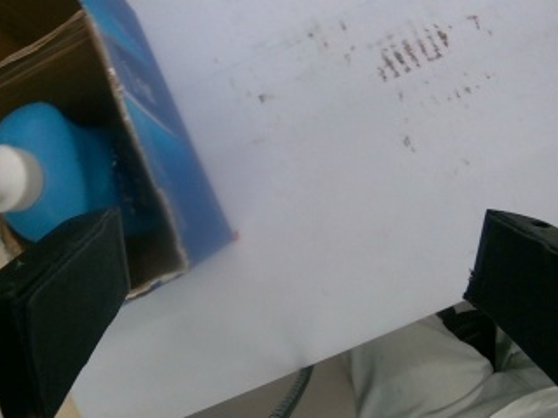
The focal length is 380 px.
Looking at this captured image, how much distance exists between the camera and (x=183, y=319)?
0.37 meters

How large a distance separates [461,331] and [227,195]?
0.47 metres

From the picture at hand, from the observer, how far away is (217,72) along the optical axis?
36.4cm

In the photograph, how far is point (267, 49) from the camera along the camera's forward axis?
1.191 feet

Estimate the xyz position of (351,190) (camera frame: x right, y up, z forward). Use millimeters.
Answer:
(69, 18, 367)

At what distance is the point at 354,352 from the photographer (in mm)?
519

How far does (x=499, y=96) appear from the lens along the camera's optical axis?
0.36 metres

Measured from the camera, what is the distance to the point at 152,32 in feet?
1.19

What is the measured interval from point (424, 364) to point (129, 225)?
0.43 m

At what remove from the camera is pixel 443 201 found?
36.7 centimetres

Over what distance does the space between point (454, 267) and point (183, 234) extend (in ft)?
0.90

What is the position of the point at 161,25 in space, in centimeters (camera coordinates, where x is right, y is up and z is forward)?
(-11.5, 17.9, 36.3)

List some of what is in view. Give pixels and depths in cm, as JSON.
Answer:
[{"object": "box", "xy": [152, 148], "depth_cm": 21.7}, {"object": "white cap", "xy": [0, 178], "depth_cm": 16.6}, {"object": "bright blue bottle", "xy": [53, 178], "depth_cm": 19.0}]

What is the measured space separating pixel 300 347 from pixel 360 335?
0.06 m

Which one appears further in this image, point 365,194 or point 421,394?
point 421,394

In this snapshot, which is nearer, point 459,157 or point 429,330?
point 459,157

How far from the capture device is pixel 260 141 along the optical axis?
365 mm
